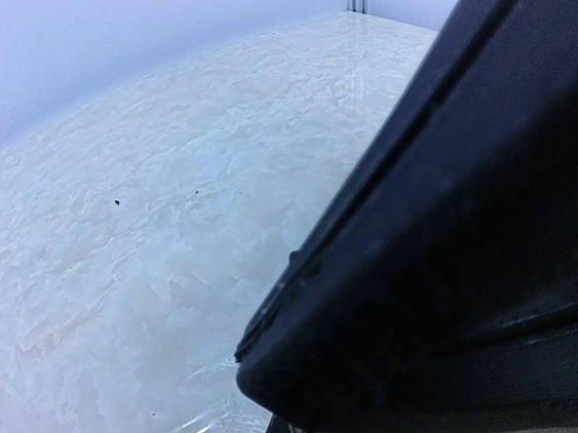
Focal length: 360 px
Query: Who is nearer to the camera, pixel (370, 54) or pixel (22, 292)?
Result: Pixel (22, 292)
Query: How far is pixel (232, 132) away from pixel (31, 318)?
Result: ~21.6 centimeters
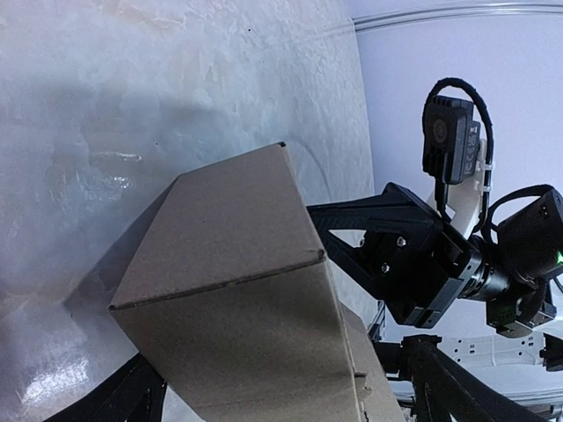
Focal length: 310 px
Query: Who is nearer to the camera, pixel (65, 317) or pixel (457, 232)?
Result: Pixel (65, 317)
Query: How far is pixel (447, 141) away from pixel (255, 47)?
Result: ~18.0 centimeters
